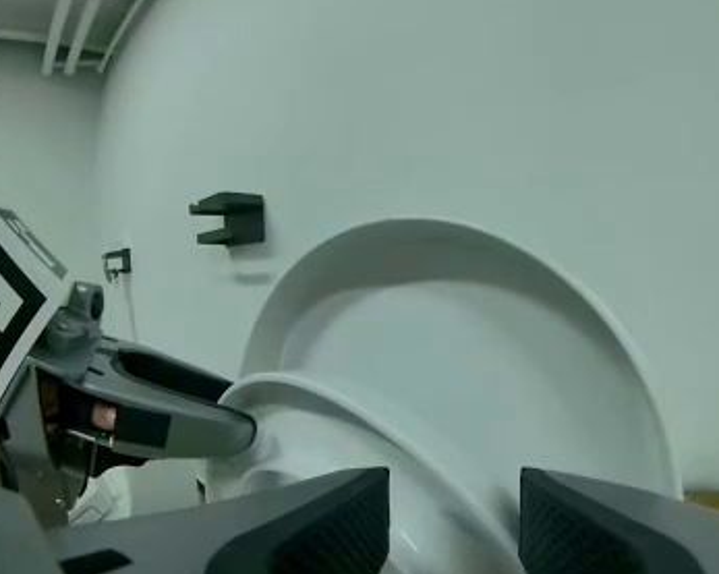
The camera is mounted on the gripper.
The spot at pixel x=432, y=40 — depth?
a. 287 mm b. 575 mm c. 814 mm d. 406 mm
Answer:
d. 406 mm
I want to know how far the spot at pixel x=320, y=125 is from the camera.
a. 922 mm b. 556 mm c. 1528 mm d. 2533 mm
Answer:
b. 556 mm
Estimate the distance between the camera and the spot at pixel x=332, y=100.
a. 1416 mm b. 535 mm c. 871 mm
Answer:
b. 535 mm
